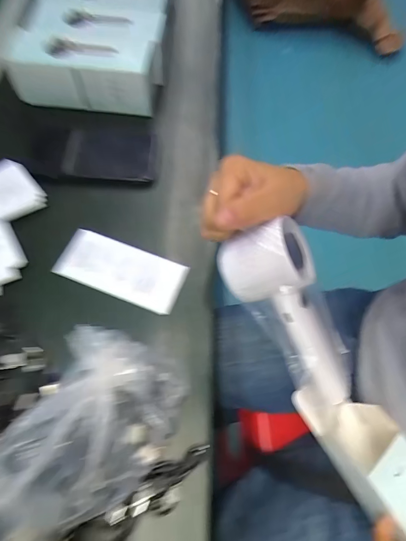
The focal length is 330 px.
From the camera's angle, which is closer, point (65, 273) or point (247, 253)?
point (247, 253)

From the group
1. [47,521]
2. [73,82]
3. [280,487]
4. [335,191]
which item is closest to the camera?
[47,521]

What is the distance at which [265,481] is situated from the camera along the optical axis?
17.83 inches

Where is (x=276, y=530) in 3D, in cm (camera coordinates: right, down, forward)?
(9.3, 32.8, 41.1)

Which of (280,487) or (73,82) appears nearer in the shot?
(73,82)

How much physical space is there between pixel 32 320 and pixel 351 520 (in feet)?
1.346

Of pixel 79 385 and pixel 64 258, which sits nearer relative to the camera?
pixel 79 385

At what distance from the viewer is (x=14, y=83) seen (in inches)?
15.90

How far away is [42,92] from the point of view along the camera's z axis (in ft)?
1.345

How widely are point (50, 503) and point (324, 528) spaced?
33.5 cm

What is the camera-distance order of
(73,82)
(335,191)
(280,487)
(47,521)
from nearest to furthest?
(47,521) < (335,191) < (73,82) < (280,487)

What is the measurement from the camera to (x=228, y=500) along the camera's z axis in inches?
18.49

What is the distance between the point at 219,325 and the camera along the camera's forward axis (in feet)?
1.461

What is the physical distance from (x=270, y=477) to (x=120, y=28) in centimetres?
63.0

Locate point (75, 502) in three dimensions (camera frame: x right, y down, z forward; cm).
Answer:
(-8.5, 15.4, 21.6)

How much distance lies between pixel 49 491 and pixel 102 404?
5.8 centimetres

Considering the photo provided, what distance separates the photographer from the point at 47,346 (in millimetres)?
304

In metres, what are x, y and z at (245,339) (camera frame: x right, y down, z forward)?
(0.058, 0.095, 0.447)

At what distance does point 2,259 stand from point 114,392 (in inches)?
7.36

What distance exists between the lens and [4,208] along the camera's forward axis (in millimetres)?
344

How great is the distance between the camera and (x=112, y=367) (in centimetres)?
23.7

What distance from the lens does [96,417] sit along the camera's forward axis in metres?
0.226

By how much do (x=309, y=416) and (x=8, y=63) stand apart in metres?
0.524
